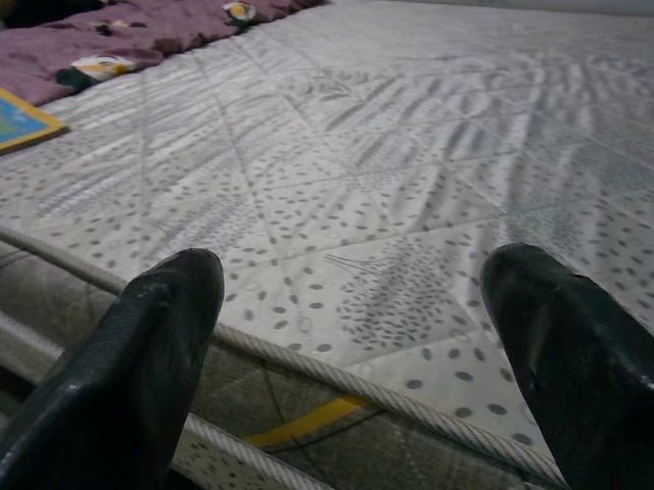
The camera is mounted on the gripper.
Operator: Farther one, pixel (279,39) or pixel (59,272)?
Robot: Pixel (279,39)
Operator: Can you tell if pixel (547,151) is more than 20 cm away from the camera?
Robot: Yes
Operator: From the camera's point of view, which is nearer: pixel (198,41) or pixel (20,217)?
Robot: Pixel (20,217)
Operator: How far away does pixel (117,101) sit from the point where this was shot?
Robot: About 59.2 cm
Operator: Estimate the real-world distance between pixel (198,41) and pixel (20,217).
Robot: About 64.7 cm
